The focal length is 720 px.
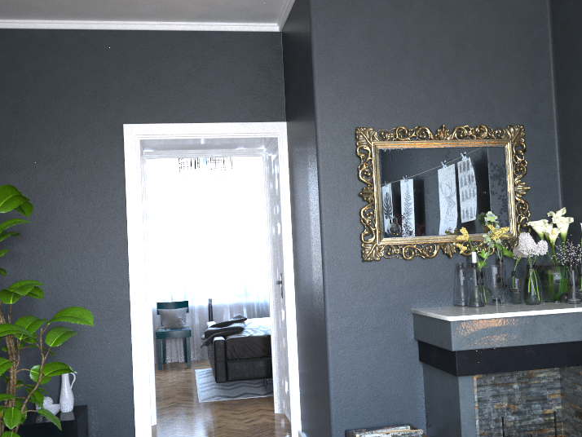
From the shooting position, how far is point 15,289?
12.2ft

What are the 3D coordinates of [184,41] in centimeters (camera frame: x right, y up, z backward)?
(-75, 125, -519)

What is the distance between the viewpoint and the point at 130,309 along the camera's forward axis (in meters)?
5.02

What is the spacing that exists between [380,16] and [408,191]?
104 cm

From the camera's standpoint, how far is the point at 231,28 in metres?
5.23

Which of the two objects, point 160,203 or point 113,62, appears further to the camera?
point 160,203

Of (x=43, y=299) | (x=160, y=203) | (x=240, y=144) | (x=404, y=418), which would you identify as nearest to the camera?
(x=404, y=418)

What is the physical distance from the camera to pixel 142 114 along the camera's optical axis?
16.8 ft

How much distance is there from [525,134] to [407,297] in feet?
4.03

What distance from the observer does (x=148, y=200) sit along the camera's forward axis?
31.3 ft

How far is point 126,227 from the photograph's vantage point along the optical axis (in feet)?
16.6

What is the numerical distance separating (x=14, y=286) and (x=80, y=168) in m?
1.30

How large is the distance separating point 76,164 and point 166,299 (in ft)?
15.4

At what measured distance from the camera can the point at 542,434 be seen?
164 inches

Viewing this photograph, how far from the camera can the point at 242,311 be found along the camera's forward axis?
962 centimetres

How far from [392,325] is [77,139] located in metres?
2.52

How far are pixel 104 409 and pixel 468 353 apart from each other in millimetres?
2633

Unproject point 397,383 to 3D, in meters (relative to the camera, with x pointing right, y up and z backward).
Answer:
(0.61, -0.95, -4.11)

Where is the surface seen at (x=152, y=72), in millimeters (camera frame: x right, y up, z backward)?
(-968, 1028, -5142)

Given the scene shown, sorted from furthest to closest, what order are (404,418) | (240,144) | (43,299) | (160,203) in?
(160,203)
(240,144)
(43,299)
(404,418)

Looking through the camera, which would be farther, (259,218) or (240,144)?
(259,218)

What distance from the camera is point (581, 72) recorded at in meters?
4.06

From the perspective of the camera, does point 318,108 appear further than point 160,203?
No
